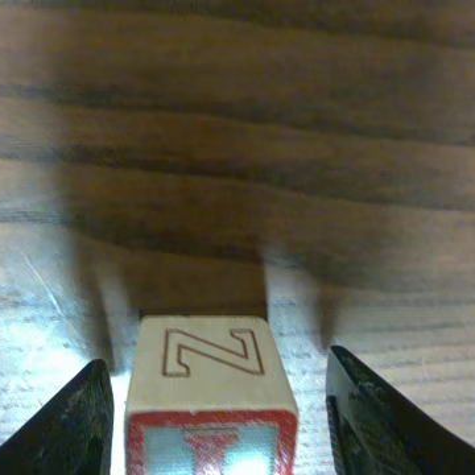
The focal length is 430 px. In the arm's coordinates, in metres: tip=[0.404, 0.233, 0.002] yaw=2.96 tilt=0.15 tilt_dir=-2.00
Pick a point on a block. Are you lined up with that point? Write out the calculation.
Block: pixel (213, 414)
Spot straight below the gripper: (206, 392)
Offset right in the picture ≈ 0.000 m
Offset up in the picture ≈ 0.010 m (measured in the arm's xy plane; from this camera angle, the point appears below the landing spot)
Picture right, in the arm's axes = (cos(yaw), sin(yaw)) = (cos(2.96), sin(2.96)) = (-0.984, 0.181)
Picture up, in the arm's axes = (-sin(yaw), cos(yaw)) = (-0.181, -0.984)
Move = offset right × picture right + offset up × picture up = 0.000 × (-0.984, 0.181) + 0.010 × (-0.181, -0.984) = (-0.002, -0.010) m
Goal = tip + move = (0.404, 0.233) + (-0.002, -0.010) = (0.402, 0.223) m
Distance to move = √((-0.002)² + (-0.010)²) = 0.010 m
Lined up (within 0.02 m)? 0.010 < 0.02, so yes
